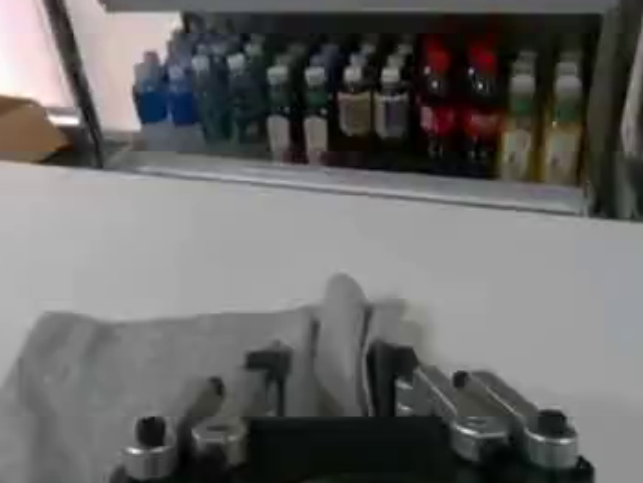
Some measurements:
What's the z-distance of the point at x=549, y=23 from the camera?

96.3 cm

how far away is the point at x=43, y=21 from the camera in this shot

199.6 cm

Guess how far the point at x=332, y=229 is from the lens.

49.0 cm

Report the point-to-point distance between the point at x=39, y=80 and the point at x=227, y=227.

198.5 cm

